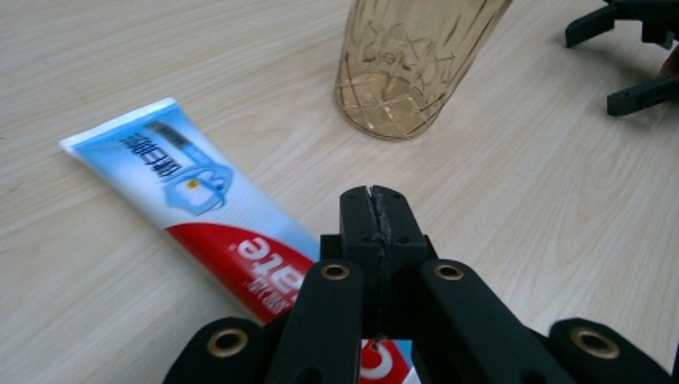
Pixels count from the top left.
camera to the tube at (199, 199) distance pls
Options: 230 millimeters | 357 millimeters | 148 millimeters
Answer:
148 millimeters
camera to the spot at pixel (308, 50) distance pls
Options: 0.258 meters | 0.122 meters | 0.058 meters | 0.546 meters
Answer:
0.258 meters
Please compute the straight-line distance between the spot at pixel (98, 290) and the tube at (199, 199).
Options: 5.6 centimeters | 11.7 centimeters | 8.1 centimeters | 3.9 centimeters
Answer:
5.6 centimeters
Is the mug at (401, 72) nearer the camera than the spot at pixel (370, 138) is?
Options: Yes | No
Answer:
Yes
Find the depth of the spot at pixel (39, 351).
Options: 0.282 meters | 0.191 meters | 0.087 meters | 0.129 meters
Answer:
0.129 meters
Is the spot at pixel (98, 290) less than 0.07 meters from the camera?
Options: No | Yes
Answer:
No
